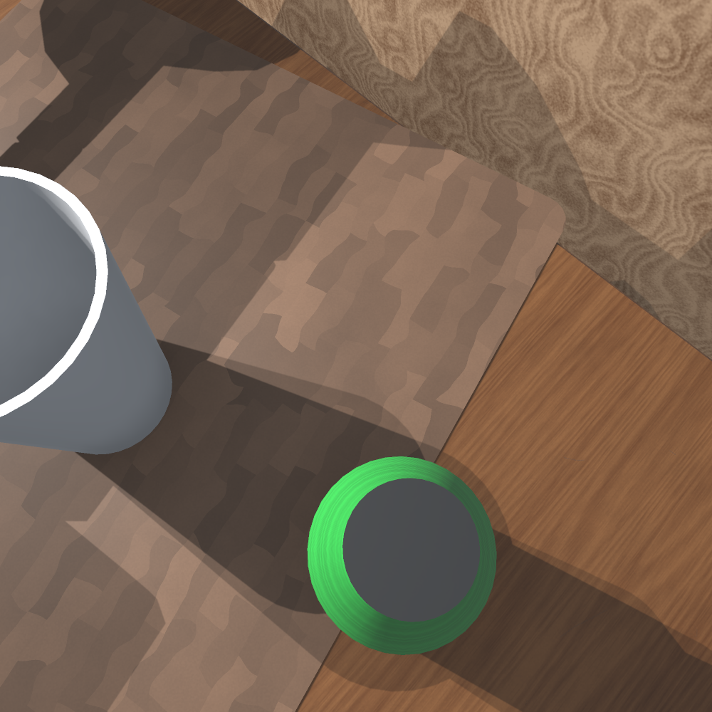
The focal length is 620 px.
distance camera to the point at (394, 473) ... 16.2 centimetres
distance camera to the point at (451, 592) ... 13.2 centimetres
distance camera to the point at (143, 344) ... 20.5 centimetres
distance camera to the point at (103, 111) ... 30.2 centimetres
